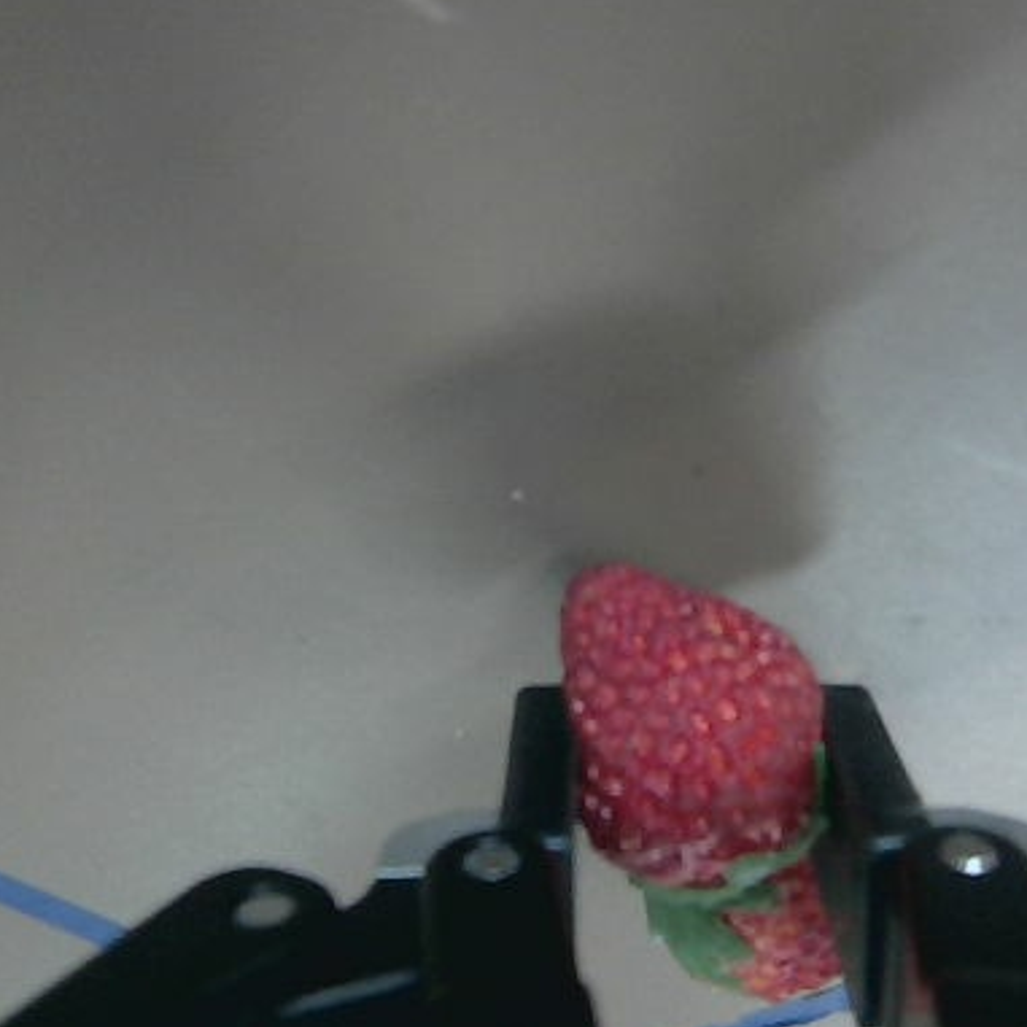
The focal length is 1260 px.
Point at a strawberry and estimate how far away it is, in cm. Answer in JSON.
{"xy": [694, 696], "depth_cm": 13.0}
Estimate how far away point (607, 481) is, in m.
0.134
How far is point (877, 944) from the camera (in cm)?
12.2
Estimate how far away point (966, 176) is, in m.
0.106
